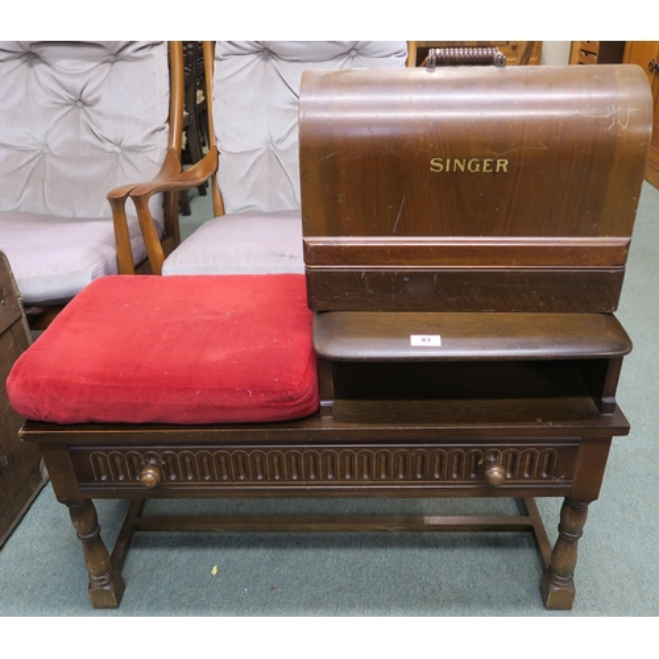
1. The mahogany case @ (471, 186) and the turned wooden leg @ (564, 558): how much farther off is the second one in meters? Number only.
0.26
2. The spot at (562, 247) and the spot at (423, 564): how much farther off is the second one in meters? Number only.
0.38
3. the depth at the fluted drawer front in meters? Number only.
1.49
